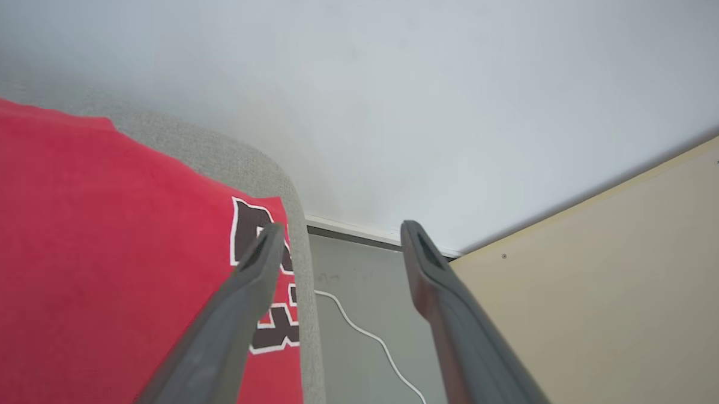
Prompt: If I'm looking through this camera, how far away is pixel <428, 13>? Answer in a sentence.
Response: That's 337 mm.

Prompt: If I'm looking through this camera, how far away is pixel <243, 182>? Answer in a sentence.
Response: That's 294 mm.

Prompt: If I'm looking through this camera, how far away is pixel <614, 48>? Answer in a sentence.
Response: That's 390 mm.

